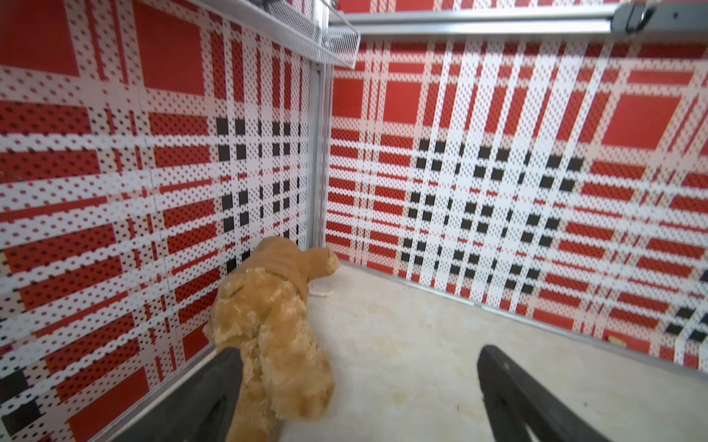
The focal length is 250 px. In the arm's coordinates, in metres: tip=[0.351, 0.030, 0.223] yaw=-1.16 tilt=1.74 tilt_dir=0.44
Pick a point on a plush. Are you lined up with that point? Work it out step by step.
Plush: at (268, 325)
Where the gripper would land if lowered straight down: below the picture
Gap right in the picture ≈ -0.080 m
Gap up in the picture ≈ 0.147 m
Picture right, in the arm's axes = (cos(yaw), sin(yaw)) = (cos(-1.16), sin(-1.16)) = (0.399, -0.917)
Picture up, in the arm's axes = (-sin(yaw), cos(yaw)) = (0.917, 0.399)
Move = gap right * picture right + gap up * picture up = -0.080 * (0.399, -0.917) + 0.147 * (0.917, 0.399) = (0.103, 0.132) m
Goal = tip + move = (0.351, 0.030) + (0.103, 0.132) = (0.454, 0.162) m
Length of the move = sqrt(0.103^2 + 0.132^2) = 0.167 m
Lined up (within 0.02 m)? 0.167 >= 0.02, so no
